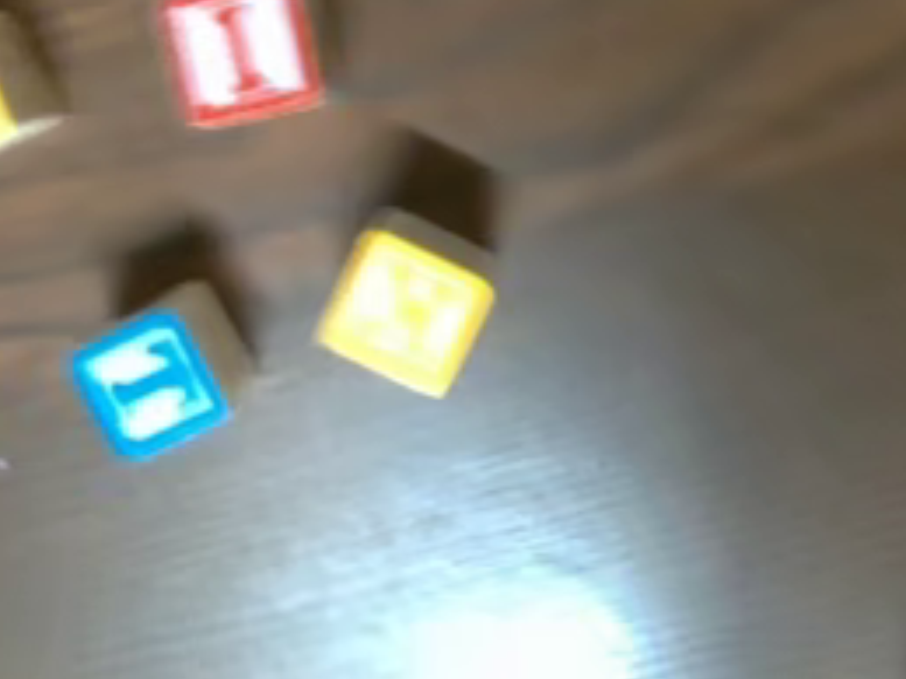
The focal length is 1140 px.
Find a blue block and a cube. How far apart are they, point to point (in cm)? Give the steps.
Blue block: pixel (141, 372), depth ≈ 27.3 cm
Cube: pixel (414, 299), depth ≈ 26.1 cm
Offset in the image plane ≈ 6.8 cm
Depth offset = 27.3 - 26.1 = 1.2 cm
Distance = √(offset in the image plane² + depth offset²) = √(6.8² + 1.2²) = 6.9 cm
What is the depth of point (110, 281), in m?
0.301
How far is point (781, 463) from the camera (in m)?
0.293
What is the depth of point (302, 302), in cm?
29.6
